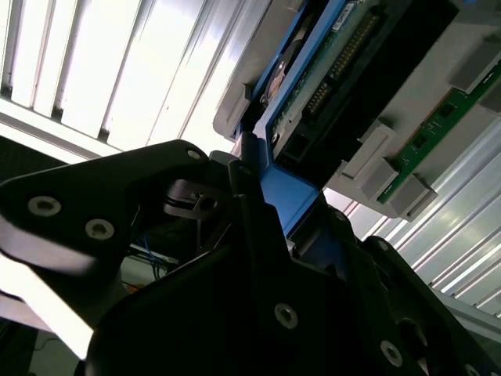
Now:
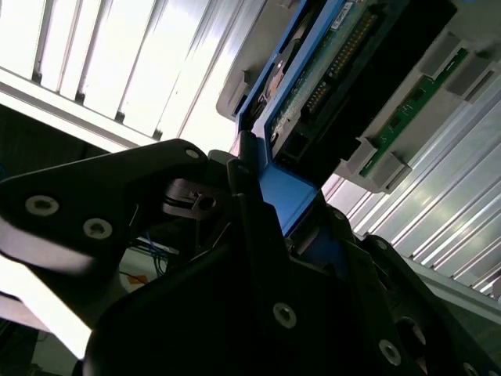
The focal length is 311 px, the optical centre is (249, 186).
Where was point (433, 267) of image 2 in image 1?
[454, 295]
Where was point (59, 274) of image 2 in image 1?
on the gripper
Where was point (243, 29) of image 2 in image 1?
[245, 31]
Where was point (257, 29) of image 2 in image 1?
[261, 35]
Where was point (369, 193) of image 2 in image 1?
[386, 217]
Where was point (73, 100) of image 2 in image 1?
[49, 117]
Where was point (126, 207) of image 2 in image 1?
on the gripper
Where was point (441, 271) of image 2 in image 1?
[462, 299]
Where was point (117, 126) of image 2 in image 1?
[100, 145]
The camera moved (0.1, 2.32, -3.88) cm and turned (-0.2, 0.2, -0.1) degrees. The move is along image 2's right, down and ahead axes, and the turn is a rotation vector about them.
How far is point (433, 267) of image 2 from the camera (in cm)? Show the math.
Same point in image 1: (454, 295)
Lens distortion: small
Corrected for the turn = (454, 295) rotated by (0.2, -0.2, 0.1) degrees = (452, 294)
Shift in y = 294 - 267 = 27 px
Pixels from centre = 294 - 186 = 108 px
Depth = (focal length * move down - pixels from centre * move ahead) / shift = (311 * 2.32 - 108 * (-3.88)) / 27 = (721.52 - (-419.04)) / 27 = 1140.56 / 27 = 42.2 cm
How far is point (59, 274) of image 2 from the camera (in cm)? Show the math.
Same point in image 1: it moves with the camera, so can't triangulate
Depth ~ 6.5 cm
